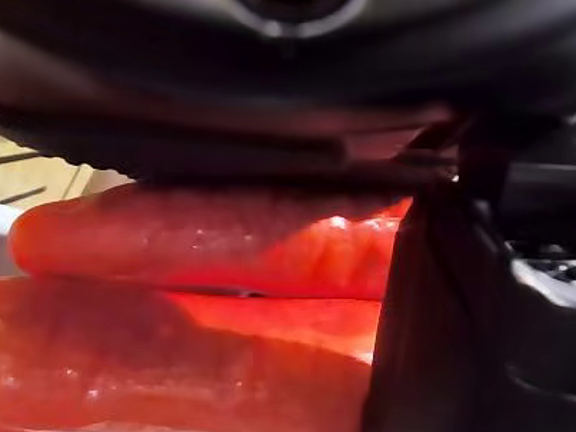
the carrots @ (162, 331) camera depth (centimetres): 8.6
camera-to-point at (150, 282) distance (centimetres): 9.0
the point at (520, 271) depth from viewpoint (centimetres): 4.3
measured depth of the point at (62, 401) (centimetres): 8.7
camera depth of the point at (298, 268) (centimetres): 8.5
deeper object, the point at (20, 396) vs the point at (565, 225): point at (20, 396)
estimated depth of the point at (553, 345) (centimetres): 4.1
